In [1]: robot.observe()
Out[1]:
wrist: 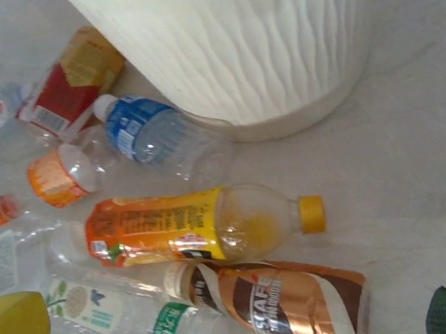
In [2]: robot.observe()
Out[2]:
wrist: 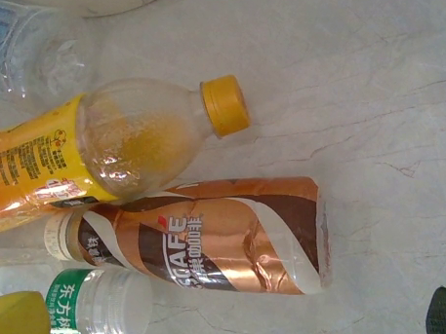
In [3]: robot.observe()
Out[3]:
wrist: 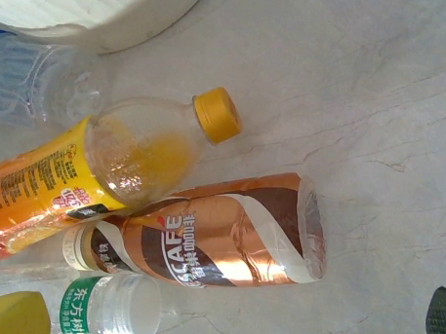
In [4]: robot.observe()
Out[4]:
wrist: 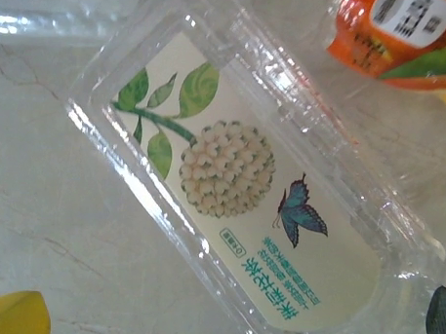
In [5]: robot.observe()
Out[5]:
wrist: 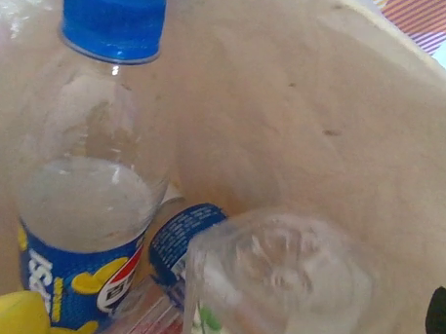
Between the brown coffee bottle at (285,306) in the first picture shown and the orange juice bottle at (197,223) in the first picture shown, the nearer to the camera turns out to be the brown coffee bottle.
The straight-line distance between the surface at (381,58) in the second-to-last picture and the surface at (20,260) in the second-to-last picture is 0.179 meters.
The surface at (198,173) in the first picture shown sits 0.352 meters from the camera.
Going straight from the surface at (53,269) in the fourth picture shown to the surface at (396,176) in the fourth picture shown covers 0.155 meters.
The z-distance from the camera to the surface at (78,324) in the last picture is 0.183 meters.
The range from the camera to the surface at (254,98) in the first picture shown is 0.303 meters.
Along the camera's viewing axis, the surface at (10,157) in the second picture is 0.202 meters out.
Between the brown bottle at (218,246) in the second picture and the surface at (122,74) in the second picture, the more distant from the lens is the surface at (122,74) in the second picture.
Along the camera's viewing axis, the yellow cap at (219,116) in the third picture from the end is 0.212 meters out.
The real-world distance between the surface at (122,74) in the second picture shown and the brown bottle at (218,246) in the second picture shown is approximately 0.140 meters.
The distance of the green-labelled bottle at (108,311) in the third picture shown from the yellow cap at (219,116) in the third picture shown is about 0.127 meters.
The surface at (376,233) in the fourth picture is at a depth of 0.139 meters.
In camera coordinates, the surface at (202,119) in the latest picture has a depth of 0.185 meters.
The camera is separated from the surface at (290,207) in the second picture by 0.170 meters.
